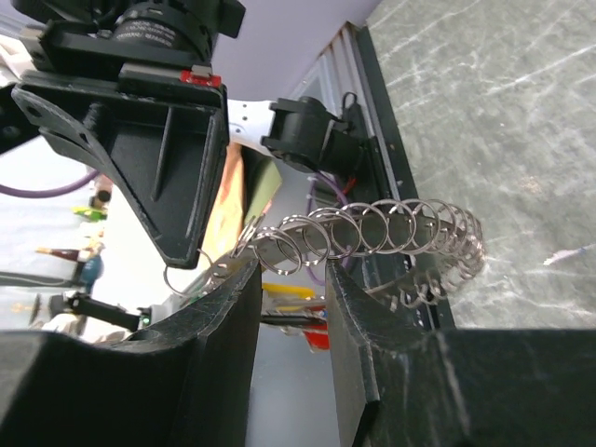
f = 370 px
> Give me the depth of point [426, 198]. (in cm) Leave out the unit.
43.7
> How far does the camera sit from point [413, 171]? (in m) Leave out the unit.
0.463
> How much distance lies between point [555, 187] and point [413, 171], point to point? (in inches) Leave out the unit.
6.6
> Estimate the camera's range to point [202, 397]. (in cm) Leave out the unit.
7.0
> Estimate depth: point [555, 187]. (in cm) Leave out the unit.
32.1
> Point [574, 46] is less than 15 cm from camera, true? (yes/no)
No.
